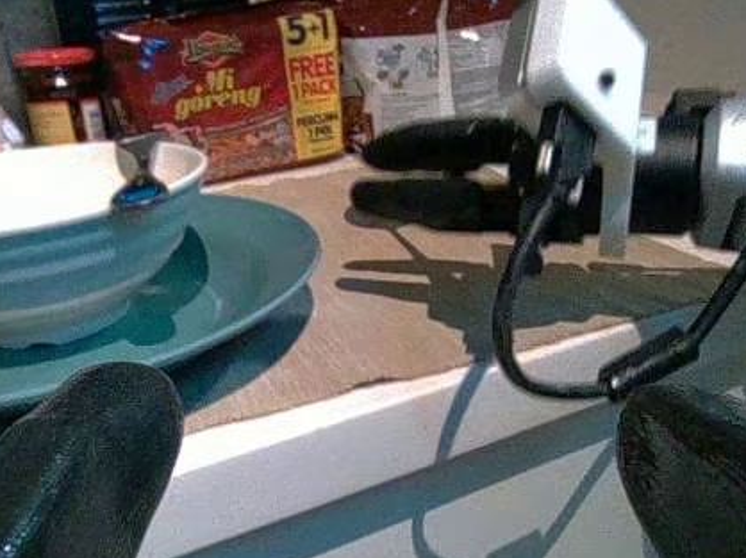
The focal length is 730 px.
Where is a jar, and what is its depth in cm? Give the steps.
Pixel: (59, 75)
Edge pixels: (27, 100), (98, 90)
Span in the image = sqrt((98 - 27)**2 + (100 - 90)**2) = 72 px
Real span ~ 5.6 cm
Depth = focal length * real span / span in the image = 730 * 5.6 / 72 = 56.8 cm
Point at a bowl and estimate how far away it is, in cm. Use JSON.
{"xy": [8, 245], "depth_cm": 25.3}
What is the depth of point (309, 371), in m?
0.295
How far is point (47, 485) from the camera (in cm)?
6.8
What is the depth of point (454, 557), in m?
0.355
